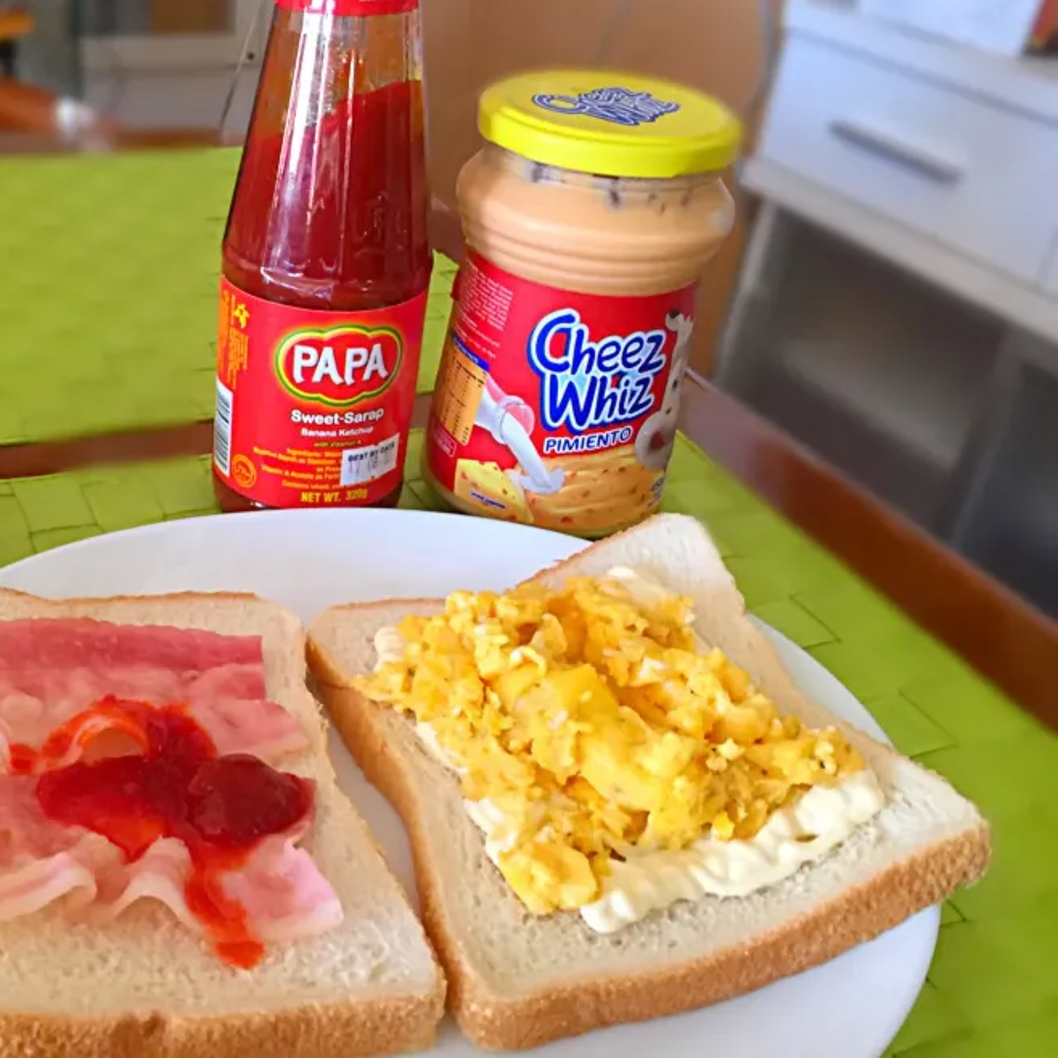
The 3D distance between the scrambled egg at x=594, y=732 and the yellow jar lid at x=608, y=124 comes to 0.159m.
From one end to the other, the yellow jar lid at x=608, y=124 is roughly 0.066m.
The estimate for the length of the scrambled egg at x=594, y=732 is 0.107m.
